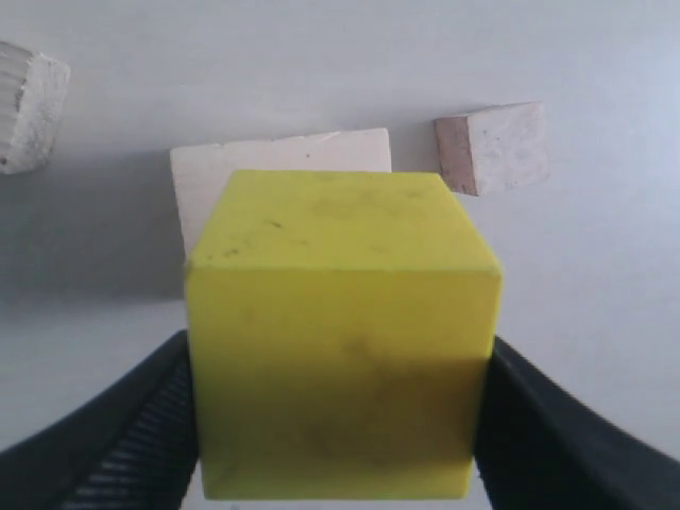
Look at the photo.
Would the tiny cube at (492, 148) have to shift right in the image to move horizontally toward the large cube at (343, 289)? Answer in JSON.
=> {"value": "no"}
Would the tiny cube at (492, 148) have a smaller row number than the large cube at (343, 289) in an image array where row 0 is the top? Answer in JSON.
=> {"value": "yes"}
If I tell someone standing where the camera is to look right of the large cube at (343, 289) to find the tiny cube at (492, 148), is that correct advice? Answer in JSON.
=> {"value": "yes"}
When a scanner sweeps this picture from top to bottom, does it reach the tiny cube at (492, 148) earlier than the large cube at (343, 289)? Answer in JSON.
=> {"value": "yes"}
